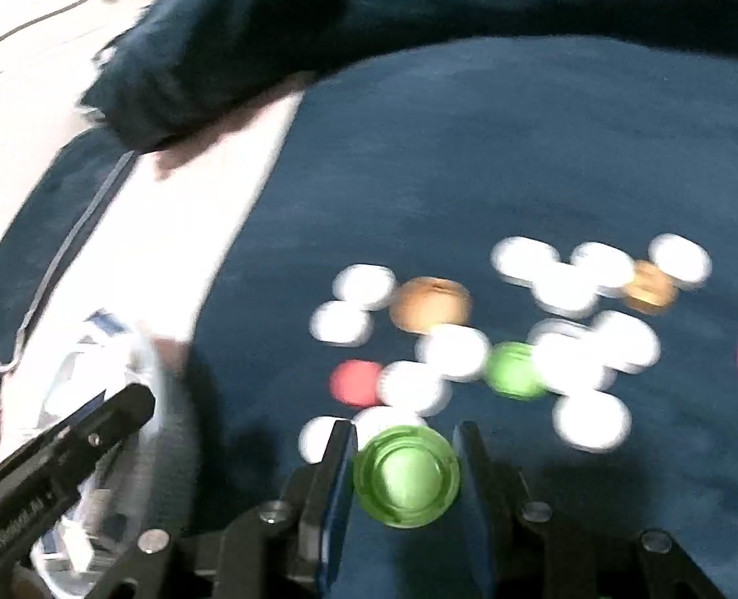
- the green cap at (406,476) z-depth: 106 millimetres.
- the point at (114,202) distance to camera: 682 millimetres.
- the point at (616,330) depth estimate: 186 millimetres.
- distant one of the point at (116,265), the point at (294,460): The point at (116,265).
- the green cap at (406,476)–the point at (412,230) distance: 226 millimetres.
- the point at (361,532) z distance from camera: 202 millimetres.
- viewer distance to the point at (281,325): 314 millimetres.
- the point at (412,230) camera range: 306 millimetres.
